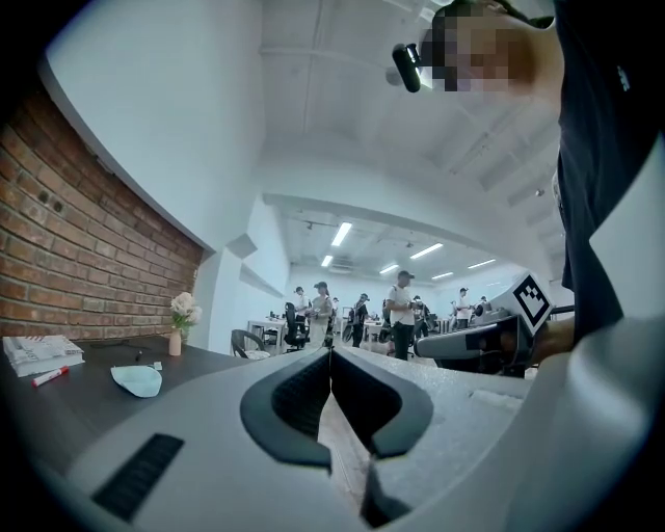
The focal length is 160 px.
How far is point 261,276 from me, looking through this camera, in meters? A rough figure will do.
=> 2.4m.
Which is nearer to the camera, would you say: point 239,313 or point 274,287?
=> Point 239,313.
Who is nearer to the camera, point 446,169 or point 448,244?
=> Point 446,169.
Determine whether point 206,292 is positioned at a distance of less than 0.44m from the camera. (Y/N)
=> N.
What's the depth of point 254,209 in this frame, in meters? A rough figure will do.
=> 1.3m.
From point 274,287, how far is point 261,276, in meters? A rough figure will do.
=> 1.0m.
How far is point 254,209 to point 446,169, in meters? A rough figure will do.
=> 3.0m.
